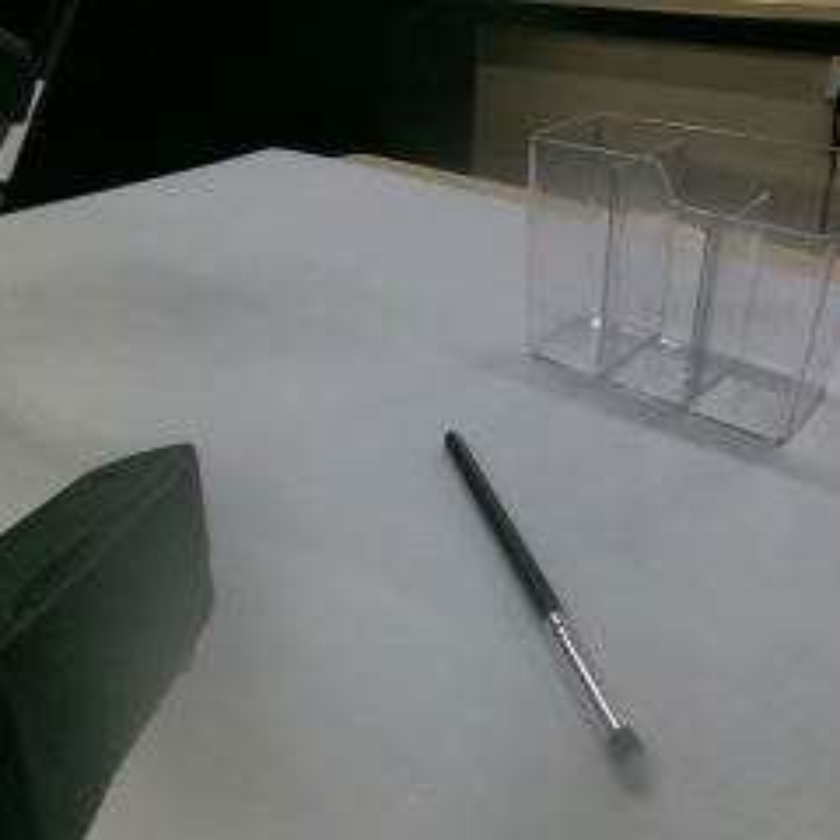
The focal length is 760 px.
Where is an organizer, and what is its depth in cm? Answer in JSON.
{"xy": [701, 225], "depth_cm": 27.6}
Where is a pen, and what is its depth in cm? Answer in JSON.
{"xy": [624, 743], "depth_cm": 18.6}
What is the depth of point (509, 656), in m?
0.21
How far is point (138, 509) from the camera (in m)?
0.07
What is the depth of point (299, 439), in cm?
30.0
